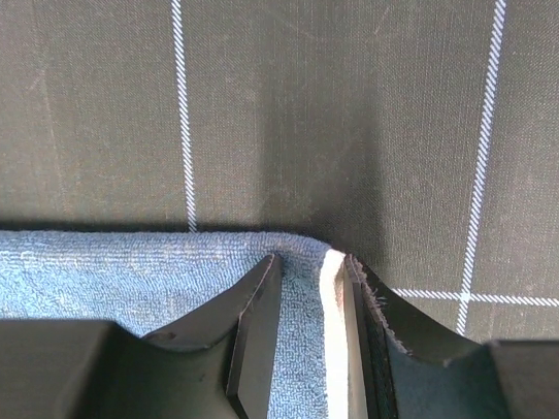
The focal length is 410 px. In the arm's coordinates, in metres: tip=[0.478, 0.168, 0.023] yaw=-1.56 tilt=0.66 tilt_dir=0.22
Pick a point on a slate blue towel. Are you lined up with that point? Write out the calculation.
Slate blue towel: at (141, 280)
Where the gripper would land if lowered straight down: (310, 267)
Error right in the image ≈ -0.068 m
Error up in the image ≈ -0.009 m
Image right, in the arm's axes = (cos(yaw), sin(yaw)) = (cos(-1.56), sin(-1.56)) = (0.011, -1.000)
Image up, in the arm's axes = (-sin(yaw), cos(yaw)) = (1.000, 0.011)
Move = error right * image right + error up * image up = -0.068 * (0.011, -1.000) + (-0.009) * (1.000, 0.011) = (-0.010, 0.068) m
Target = tip + move = (0.478, 0.168) + (-0.010, 0.068) = (0.468, 0.236) m
Length of the move = sqrt((-0.010)^2 + 0.068^2) = 0.069 m
Lined up (within 0.02 m)? 0.069 >= 0.02, so no
